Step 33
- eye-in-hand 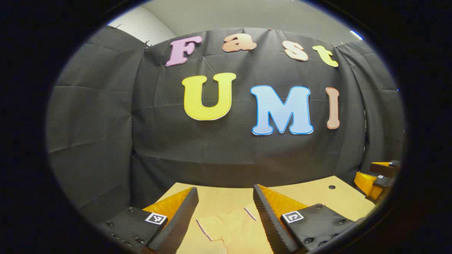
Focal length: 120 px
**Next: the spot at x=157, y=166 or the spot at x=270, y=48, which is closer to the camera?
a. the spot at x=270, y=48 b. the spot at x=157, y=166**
a. the spot at x=270, y=48

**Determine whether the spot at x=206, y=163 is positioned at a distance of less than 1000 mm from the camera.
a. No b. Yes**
b. Yes

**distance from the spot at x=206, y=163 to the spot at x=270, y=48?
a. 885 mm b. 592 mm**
a. 885 mm

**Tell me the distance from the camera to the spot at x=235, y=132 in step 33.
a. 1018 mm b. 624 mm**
b. 624 mm

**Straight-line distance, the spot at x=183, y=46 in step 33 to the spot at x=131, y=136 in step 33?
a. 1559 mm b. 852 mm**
b. 852 mm

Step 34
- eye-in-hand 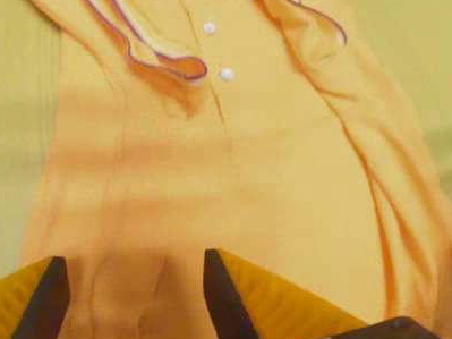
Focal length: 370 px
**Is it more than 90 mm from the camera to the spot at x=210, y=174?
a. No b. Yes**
b. Yes

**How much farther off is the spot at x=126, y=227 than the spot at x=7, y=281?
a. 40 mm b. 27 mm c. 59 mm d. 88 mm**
d. 88 mm

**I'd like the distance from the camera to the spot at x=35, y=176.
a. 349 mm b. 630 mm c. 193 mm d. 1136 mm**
c. 193 mm

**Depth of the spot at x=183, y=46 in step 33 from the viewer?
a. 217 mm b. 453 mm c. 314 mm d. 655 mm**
d. 655 mm

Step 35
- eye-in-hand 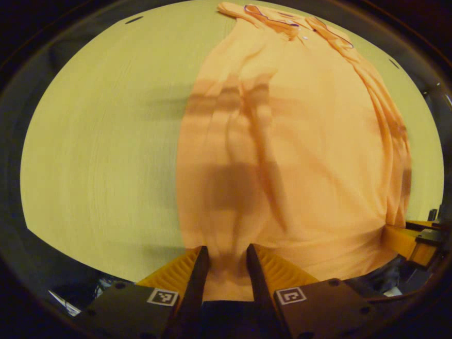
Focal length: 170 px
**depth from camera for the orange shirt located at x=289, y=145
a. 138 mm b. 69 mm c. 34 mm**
a. 138 mm

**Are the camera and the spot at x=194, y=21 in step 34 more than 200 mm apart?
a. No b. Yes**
b. Yes

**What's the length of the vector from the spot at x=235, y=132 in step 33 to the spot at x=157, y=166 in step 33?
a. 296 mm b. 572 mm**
b. 572 mm

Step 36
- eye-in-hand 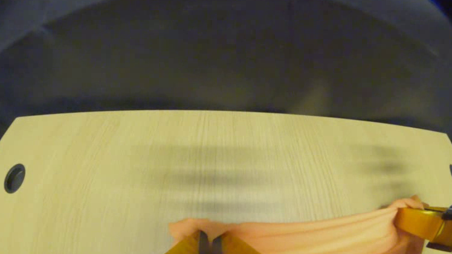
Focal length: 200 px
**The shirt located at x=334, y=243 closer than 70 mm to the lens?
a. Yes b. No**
b. No

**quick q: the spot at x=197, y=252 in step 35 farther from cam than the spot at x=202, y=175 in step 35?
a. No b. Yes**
a. No

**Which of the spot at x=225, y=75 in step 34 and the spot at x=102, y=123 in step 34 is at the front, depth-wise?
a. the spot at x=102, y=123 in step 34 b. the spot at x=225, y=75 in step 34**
a. the spot at x=102, y=123 in step 34

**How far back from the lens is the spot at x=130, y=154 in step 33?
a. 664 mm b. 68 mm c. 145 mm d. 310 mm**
a. 664 mm

